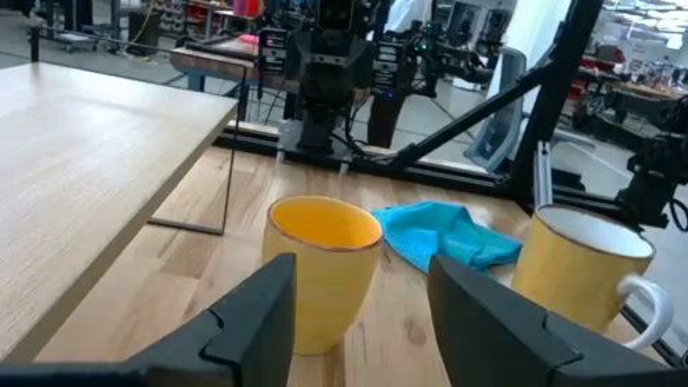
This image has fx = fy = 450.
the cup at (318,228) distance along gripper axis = 23.8 centimeters.
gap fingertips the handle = 35.1 centimeters.
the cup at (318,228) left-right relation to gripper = Left.
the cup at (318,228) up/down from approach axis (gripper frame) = 9.2 centimeters down.
